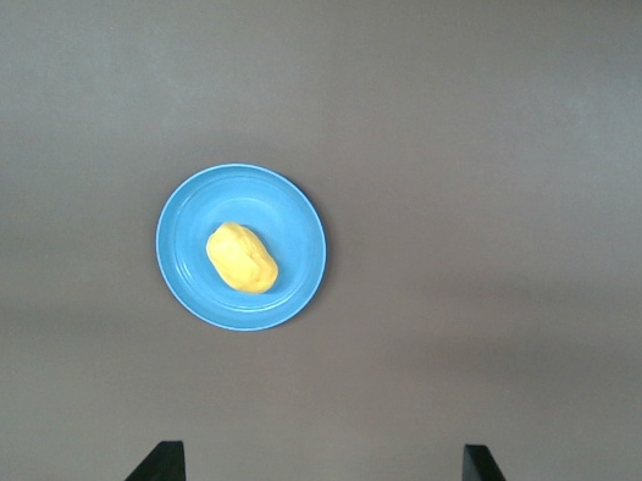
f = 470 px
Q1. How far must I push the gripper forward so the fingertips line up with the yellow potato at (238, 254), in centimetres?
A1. 36.8

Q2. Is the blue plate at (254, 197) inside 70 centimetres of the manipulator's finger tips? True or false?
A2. true

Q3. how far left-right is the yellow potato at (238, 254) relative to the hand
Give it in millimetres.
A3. 119 to the left

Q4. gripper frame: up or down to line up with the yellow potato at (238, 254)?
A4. up

